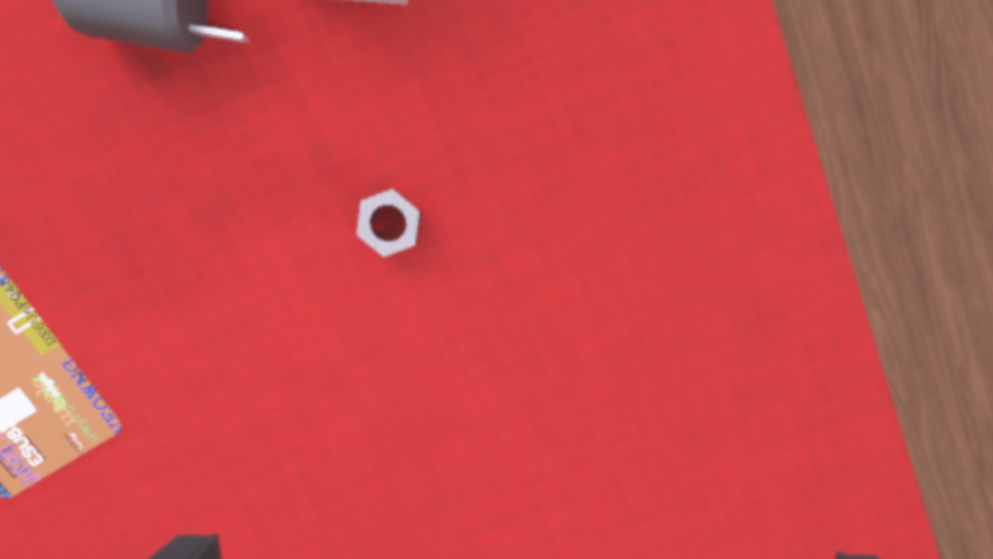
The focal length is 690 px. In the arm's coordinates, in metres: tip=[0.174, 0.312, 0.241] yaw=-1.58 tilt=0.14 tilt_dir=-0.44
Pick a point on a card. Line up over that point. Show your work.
Card: pixel (6, 373)
Spot straight below the gripper: (506, 360)
Error right in the picture ~ -0.175 m
Error up in the picture ~ -0.009 m
Picture right, in the arm's axes = (cos(yaw), sin(yaw)) = (cos(-1.58), sin(-1.58)) = (-0.009, -1.000)
Picture up, in the arm's axes = (-sin(yaw), cos(yaw)) = (1.000, -0.009)
Move = error right * picture right + error up * picture up = -0.175 * (-0.009, -1.000) + (-0.009) * (1.000, -0.009) = (-0.007, 0.175) m
Target = tip + move = (0.174, 0.312) + (-0.007, 0.175) = (0.167, 0.487) m
Distance to move = sqrt((-0.007)**2 + 0.175**2) = 0.175 m
Already lined up (within 0.02 m)? 0.175 >= 0.02, so no
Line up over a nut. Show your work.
Nut: pixel (371, 233)
Spot straight below the gripper: (506, 360)
Error right in the picture ~ -0.045 m
Error up in the picture ~ 0.045 m
Picture right, in the arm's axes = (cos(yaw), sin(yaw)) = (cos(-1.58), sin(-1.58)) = (-0.009, -1.000)
Picture up, in the arm's axes = (-sin(yaw), cos(yaw)) = (1.000, -0.009)
Move = error right * picture right + error up * picture up = -0.045 * (-0.009, -1.000) + 0.045 * (1.000, -0.009) = (0.045, 0.045) m
Target = tip + move = (0.174, 0.312) + (0.045, 0.045) = (0.219, 0.357) m
Distance to move = sqrt(0.045**2 + 0.045**2) = 0.064 m
Already lined up (within 0.02 m)? 0.064 >= 0.02, so no
